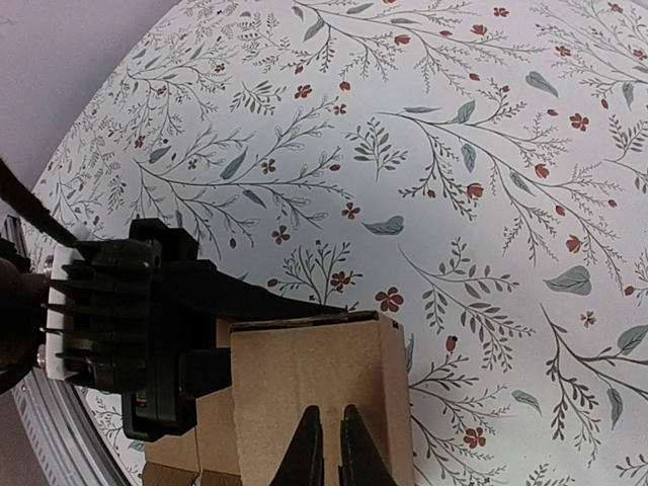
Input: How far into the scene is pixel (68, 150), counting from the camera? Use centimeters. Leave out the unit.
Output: 42.5
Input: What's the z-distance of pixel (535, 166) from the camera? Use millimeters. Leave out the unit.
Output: 208
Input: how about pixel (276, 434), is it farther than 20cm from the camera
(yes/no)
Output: No
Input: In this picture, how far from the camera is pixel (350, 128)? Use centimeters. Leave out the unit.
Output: 26.4
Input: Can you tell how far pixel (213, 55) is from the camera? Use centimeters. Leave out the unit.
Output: 36.0
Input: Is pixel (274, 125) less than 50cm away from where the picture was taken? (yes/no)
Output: Yes
